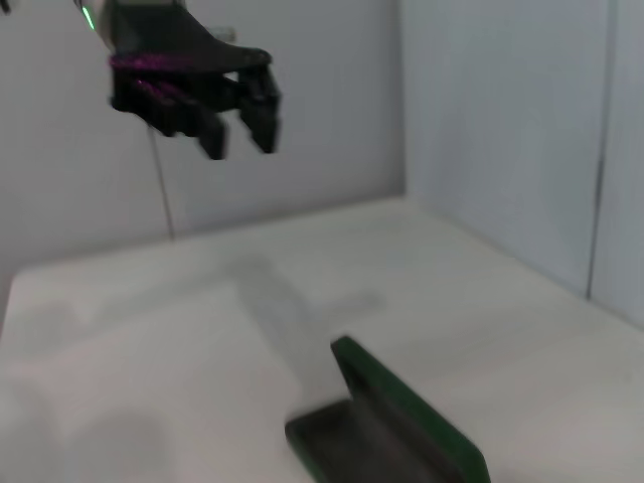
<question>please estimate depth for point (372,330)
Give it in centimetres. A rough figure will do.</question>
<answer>62</answer>
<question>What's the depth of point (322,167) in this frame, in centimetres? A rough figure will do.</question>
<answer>96</answer>
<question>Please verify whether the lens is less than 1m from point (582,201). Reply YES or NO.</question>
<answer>YES</answer>
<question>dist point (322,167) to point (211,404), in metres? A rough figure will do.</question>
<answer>0.51</answer>
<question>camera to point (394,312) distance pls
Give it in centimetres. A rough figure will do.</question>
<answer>64</answer>
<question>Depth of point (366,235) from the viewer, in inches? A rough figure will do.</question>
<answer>32</answer>
